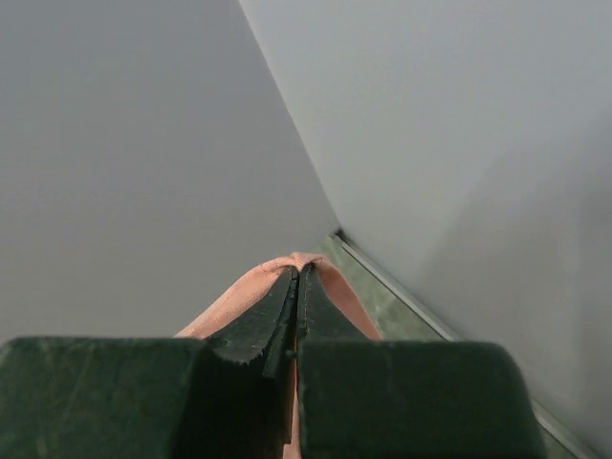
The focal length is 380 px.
### For this image, determine the depth of the spot at x=27, y=321.
A) 22.5 inches
B) 12.8 inches
A) 22.5 inches

### For this image, determine the depth of the spot at x=36, y=17.
A) 16.2 inches
B) 29.9 inches
C) 8.8 inches
D) 4.8 inches
A) 16.2 inches

### For this image, determine the depth of the spot at x=526, y=61.
A) 8.7 inches
B) 5.2 inches
C) 14.5 inches
D) 3.1 inches
A) 8.7 inches

